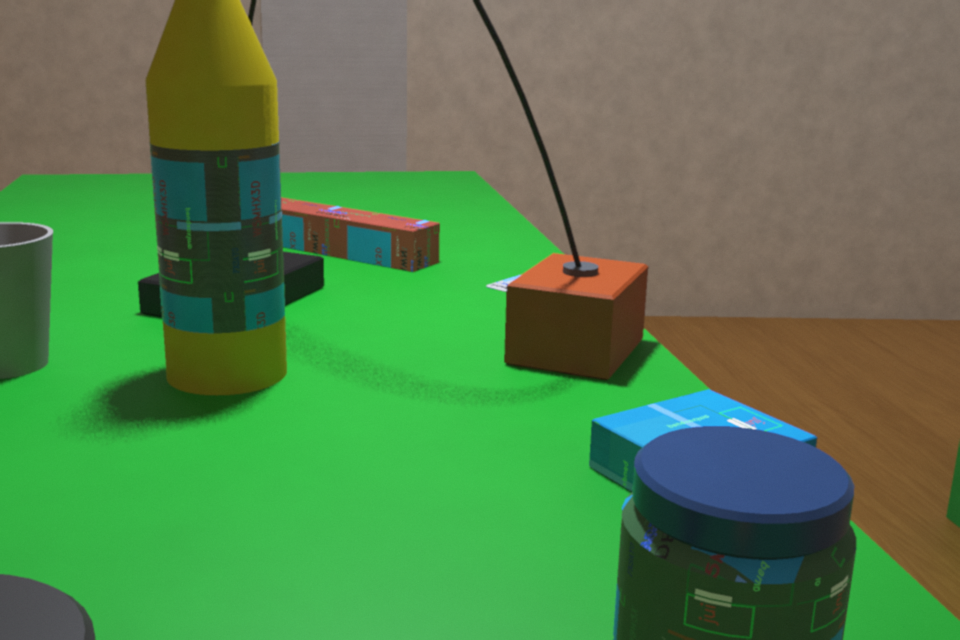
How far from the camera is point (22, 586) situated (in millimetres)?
252

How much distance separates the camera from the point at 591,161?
136.21 inches

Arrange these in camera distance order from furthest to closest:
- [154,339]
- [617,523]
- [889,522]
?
[889,522] → [154,339] → [617,523]

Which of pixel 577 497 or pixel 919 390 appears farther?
pixel 919 390

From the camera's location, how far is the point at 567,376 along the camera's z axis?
2.257ft

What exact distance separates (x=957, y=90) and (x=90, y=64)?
2.799m

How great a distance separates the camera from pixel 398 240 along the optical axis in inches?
36.56

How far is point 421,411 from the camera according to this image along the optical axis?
62.6cm

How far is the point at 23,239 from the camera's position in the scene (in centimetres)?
69.1

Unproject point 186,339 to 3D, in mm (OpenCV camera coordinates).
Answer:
(-178, 12, 635)

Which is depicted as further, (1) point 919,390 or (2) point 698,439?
(1) point 919,390

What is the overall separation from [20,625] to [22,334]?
46.2 centimetres

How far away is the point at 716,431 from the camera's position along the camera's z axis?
1.178 ft

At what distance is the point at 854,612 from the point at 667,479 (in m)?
0.162

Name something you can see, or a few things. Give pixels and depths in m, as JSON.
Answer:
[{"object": "box", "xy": [360, 235], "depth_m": 0.950}]

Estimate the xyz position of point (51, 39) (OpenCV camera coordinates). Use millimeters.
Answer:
(-1348, -882, 3294)

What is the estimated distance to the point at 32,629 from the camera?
236 millimetres

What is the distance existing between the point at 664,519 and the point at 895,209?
138.56 inches
